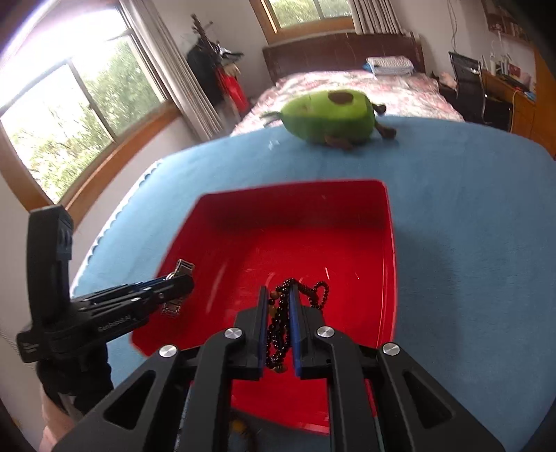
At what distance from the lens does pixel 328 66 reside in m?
1.735

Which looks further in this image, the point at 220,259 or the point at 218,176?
the point at 218,176

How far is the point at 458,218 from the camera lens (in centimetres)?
20.2

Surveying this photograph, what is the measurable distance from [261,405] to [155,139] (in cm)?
181.1

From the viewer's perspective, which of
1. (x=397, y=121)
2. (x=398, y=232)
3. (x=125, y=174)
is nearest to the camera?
(x=398, y=232)

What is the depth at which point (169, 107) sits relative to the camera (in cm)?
144.2

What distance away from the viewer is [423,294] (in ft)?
0.574

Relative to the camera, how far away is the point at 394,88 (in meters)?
1.277

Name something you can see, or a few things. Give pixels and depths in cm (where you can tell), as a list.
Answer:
- watch [184,267]: 20.1 cm
- dark beaded necklace [283,313]

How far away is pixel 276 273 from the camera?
0.251m

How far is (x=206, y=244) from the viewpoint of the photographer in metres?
0.305

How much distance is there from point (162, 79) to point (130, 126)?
1.673 ft

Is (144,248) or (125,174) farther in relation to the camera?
(125,174)

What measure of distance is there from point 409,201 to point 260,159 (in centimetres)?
30.2

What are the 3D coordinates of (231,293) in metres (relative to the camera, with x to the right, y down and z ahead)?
(-0.057, 0.070, 0.254)

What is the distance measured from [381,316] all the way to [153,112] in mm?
2006

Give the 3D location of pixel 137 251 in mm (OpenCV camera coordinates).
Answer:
(-302, 30, 389)

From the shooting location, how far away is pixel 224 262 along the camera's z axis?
289 mm
